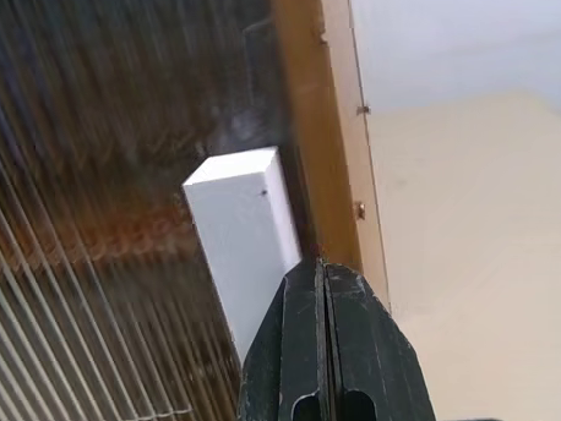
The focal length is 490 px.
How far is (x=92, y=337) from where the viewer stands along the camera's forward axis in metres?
0.145

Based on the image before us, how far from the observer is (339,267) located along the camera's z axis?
0.332 ft

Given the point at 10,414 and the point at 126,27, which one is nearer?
the point at 126,27

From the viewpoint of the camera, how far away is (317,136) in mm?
109

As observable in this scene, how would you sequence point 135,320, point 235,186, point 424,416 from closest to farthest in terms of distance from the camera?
point 424,416, point 235,186, point 135,320

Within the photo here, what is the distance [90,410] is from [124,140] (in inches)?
3.79

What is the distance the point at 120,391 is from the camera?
0.498 feet

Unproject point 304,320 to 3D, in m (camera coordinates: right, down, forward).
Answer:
(0.004, 0.019, 0.081)

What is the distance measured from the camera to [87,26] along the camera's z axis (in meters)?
0.110

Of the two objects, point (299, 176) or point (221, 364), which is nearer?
point (299, 176)

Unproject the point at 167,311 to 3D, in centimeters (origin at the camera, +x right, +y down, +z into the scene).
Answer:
(-3.3, 3.0, 13.8)

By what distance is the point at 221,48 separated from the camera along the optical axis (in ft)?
0.359

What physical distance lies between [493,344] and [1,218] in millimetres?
254

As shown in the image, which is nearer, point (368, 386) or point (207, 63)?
point (368, 386)

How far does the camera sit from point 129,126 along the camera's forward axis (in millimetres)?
119

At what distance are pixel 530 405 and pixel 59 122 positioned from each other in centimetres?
23.9

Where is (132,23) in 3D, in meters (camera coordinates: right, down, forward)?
(-0.033, -0.042, 0.109)

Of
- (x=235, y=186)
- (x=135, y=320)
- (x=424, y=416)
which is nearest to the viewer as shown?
(x=424, y=416)

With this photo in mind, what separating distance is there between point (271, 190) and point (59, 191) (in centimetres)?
6.3

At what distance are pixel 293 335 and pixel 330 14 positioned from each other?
0.069 m

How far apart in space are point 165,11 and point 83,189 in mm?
51

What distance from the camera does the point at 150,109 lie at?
0.116 meters

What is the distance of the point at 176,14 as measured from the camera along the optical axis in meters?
0.109
